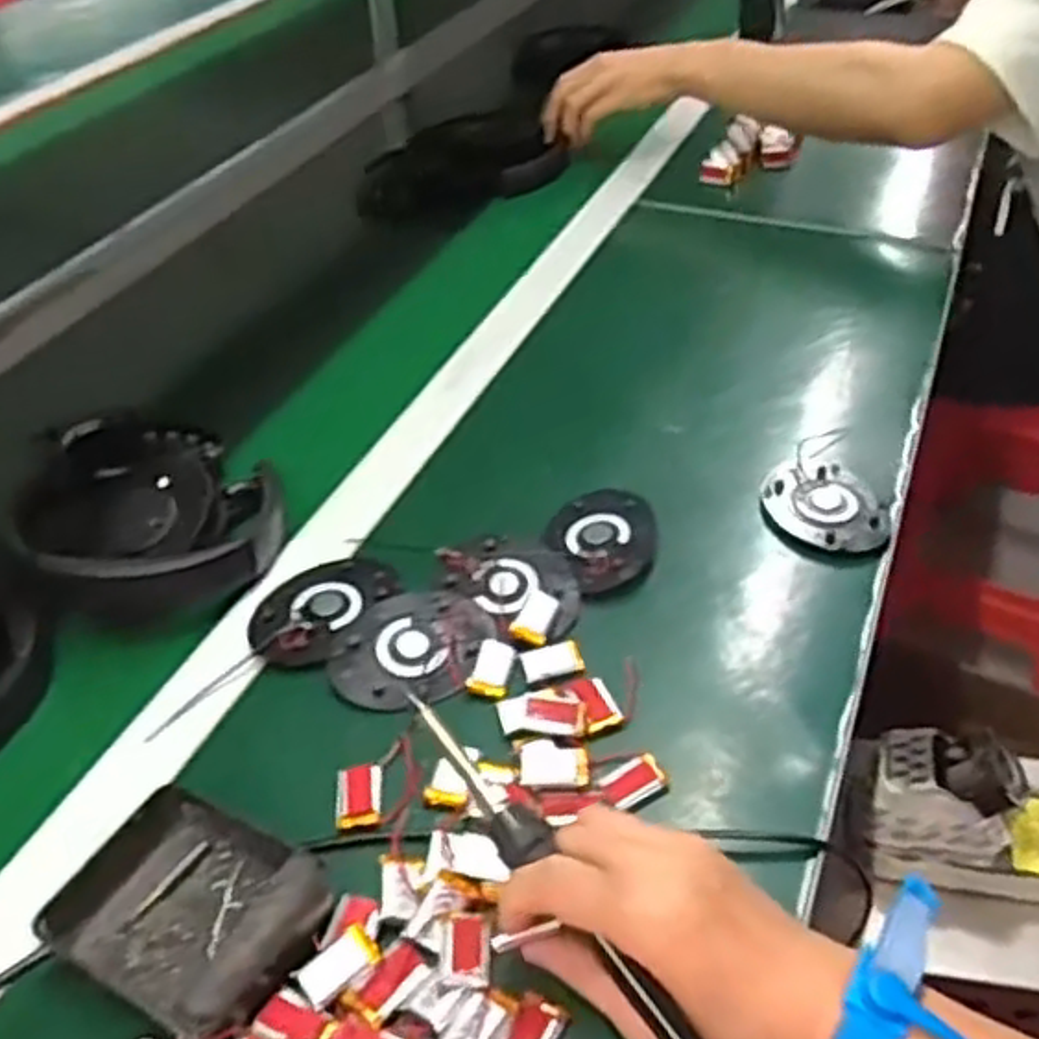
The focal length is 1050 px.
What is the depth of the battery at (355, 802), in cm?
48.9
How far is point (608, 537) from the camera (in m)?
0.616
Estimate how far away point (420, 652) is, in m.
0.551
